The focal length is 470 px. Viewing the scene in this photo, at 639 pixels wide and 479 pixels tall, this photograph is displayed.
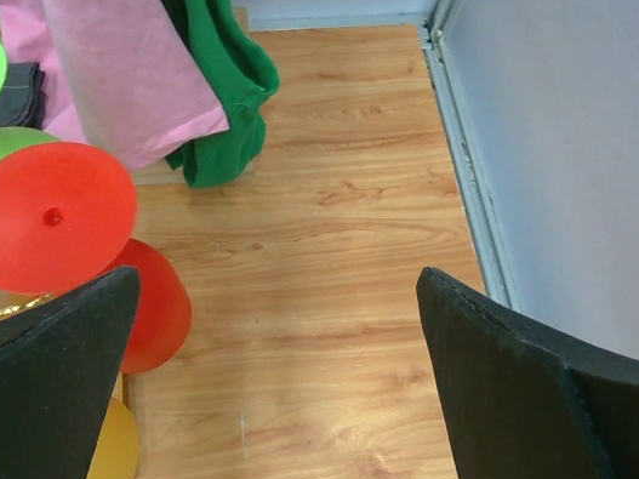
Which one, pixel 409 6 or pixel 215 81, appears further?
pixel 409 6

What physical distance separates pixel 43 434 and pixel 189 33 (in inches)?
11.33

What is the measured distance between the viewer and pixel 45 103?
578 mm

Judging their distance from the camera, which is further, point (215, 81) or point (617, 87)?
point (617, 87)

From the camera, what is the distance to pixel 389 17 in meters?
0.72

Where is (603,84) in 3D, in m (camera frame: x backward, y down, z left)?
(-0.433, -0.142, -0.259)

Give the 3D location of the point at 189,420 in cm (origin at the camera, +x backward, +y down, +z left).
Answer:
(-48.9, 18.7, 13.5)

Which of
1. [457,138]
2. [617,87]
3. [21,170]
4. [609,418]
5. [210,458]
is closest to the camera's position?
[609,418]

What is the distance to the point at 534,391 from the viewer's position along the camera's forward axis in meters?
0.08

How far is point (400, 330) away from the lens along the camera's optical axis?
542 millimetres

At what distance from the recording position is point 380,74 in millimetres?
668

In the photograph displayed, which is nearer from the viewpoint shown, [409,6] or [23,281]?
[23,281]

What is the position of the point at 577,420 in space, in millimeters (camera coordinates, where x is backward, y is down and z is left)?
(-70, 26, -37)

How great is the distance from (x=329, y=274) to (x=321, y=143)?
178mm

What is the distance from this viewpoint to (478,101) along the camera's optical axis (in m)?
0.67

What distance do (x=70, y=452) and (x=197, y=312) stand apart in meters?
0.43

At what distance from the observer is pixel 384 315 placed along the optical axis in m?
0.55

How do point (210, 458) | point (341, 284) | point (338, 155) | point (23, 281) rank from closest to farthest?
point (23, 281), point (210, 458), point (341, 284), point (338, 155)

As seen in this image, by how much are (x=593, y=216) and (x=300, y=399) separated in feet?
1.14

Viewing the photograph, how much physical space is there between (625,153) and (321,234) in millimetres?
314

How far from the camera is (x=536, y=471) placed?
8.2cm

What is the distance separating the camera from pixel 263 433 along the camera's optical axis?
1.614 ft

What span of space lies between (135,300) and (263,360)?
1.261 feet
